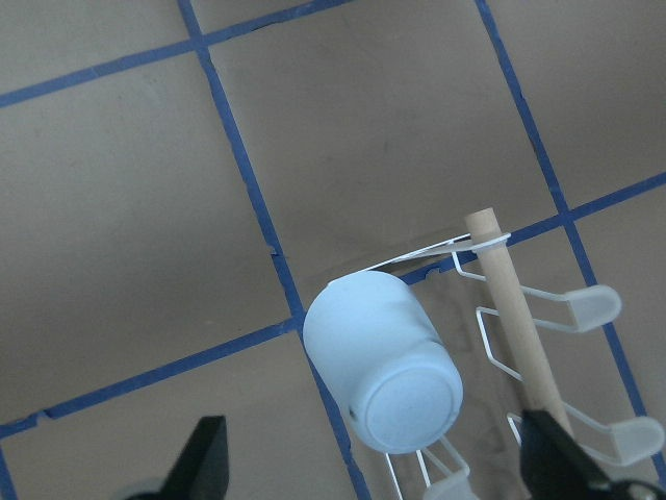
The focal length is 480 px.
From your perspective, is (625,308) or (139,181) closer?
(139,181)

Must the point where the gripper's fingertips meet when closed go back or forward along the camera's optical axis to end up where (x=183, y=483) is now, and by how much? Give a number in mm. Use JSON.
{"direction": "back", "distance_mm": 50}

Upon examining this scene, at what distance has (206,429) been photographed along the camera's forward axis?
135mm

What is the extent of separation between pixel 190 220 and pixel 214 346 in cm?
9.9

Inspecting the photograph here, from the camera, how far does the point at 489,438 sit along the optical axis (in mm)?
387

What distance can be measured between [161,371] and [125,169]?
0.16m

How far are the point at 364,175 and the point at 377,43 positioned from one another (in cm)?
11.4

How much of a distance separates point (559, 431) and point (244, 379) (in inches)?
10.99

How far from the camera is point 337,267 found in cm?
38.7

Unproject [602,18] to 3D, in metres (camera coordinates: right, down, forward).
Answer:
(0.238, -0.207, 0.429)

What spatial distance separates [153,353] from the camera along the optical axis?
14.43 inches

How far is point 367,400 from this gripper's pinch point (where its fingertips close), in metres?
0.06

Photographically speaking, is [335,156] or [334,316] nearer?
[334,316]

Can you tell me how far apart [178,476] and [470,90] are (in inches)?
15.12

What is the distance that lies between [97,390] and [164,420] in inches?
2.16

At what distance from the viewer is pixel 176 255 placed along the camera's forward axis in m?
0.37

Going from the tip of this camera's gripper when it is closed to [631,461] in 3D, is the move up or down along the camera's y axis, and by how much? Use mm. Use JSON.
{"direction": "down", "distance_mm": 47}

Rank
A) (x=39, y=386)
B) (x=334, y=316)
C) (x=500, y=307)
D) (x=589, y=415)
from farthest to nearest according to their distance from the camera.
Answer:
(x=589, y=415) → (x=39, y=386) → (x=334, y=316) → (x=500, y=307)

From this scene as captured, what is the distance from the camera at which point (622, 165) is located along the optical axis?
0.42 metres

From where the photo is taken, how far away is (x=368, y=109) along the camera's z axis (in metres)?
0.40

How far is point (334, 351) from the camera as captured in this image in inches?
9.98

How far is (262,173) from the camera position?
1.269ft

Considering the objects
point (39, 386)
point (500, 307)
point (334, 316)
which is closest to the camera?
point (500, 307)

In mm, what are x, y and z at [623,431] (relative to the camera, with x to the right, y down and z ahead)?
(142, 89, 236)

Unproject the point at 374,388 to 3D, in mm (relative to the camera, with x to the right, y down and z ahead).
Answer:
(18, 63, 223)

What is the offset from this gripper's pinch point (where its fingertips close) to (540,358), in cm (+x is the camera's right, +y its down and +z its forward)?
(8.0, -0.9, 5.6)

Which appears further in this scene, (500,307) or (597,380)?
(597,380)
